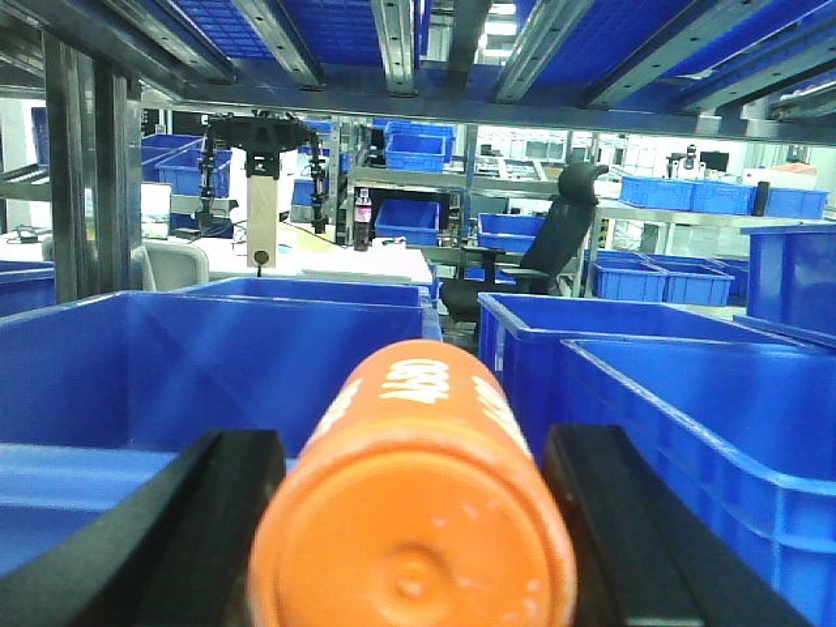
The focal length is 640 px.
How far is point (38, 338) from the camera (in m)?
0.513
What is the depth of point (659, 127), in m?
1.053
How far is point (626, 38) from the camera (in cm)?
77.3
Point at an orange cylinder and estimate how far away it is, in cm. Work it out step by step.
Location: (413, 516)
Edges: (282, 483), (544, 483)
Apparent size = 544 − 282 = 262 px
Actual size ≈ 3.6 cm
Depth = focal length × actual size / apparent size = 640 × 3.6 / 262 = 8.8 cm
